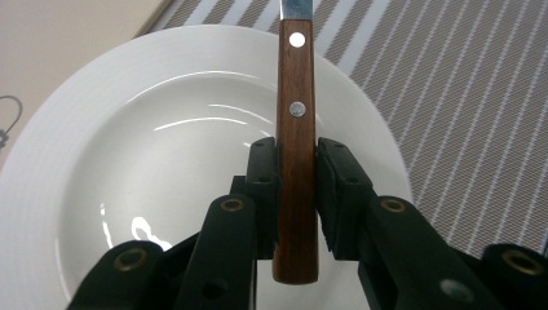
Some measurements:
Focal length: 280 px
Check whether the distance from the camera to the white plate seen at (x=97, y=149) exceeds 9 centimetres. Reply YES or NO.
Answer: YES
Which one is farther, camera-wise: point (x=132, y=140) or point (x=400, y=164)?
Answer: Point (x=132, y=140)
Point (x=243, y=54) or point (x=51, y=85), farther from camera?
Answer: Point (x=51, y=85)
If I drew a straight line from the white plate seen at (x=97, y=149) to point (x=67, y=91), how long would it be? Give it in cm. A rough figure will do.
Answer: 4 centimetres
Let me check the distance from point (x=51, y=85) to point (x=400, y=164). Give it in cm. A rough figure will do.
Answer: 22 centimetres
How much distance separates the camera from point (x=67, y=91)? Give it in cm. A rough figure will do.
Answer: 15 centimetres
